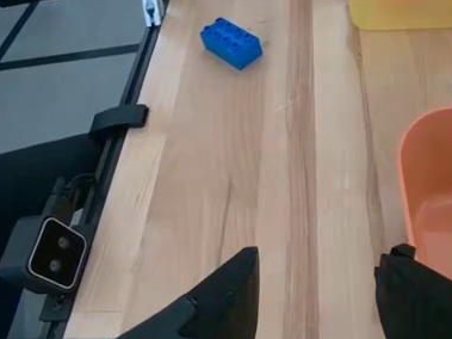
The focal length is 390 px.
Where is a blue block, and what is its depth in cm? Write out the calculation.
Pixel: (229, 42)
Opposite edges: (221, 59), (240, 27)
Size in pixels = √((240 - 221)² + (59 - 27)²) = 37 px
True size ≈ 3.7 cm
Distance = focal length · true size / size in pixels = 390 · 3.7 / 37 = 39.0 cm
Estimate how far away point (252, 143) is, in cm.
33.7
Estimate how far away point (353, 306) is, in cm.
24.7
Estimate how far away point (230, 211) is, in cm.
30.5
